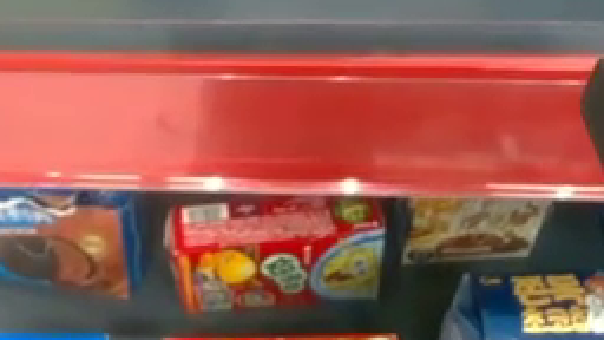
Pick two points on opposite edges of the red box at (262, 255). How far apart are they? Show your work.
Real span ≈ 13.8 cm
Opposite edges: (171, 255), (381, 255)
Span in the image = 381 − 171 = 210 px
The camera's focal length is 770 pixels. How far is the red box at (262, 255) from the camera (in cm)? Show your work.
Depth = focal length × real span ÷ span in the image = 770 × 13.8 ÷ 210 = 50.6 cm
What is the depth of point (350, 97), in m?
0.196
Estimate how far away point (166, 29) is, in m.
0.199
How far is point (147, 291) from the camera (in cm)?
55.2
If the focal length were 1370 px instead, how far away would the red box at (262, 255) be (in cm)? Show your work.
Depth = focal length × real span ÷ span in the image = 1370 × 13.8 ÷ 210 = 90.0 cm
